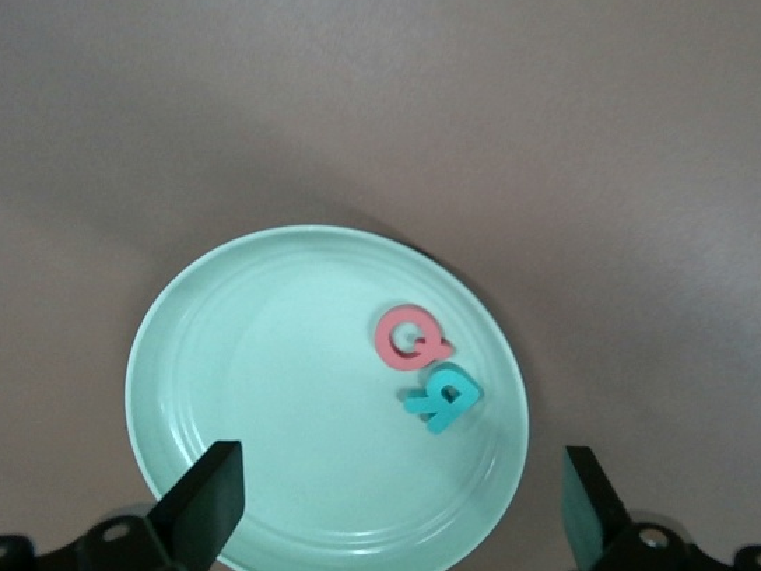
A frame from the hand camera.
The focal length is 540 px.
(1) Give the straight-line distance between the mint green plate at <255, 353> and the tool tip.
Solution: Around 0.145 meters to the mint green plate at <255, 353>.
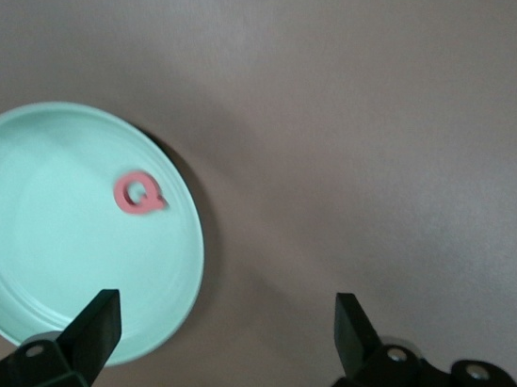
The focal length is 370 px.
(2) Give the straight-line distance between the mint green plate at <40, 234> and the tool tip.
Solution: Around 0.201 meters to the mint green plate at <40, 234>.
